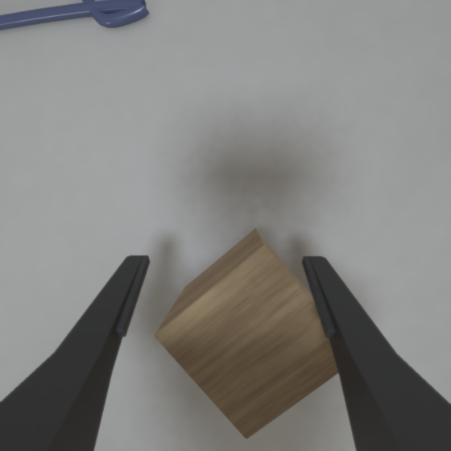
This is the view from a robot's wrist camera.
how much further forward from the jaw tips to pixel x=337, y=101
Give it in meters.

0.082 m

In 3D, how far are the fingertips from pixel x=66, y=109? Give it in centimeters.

13.6 cm

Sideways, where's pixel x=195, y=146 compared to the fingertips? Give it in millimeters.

left by 19 mm

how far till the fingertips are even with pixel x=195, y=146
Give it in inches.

2.8 in

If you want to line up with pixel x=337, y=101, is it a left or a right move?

right

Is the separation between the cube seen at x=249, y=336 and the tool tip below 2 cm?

no

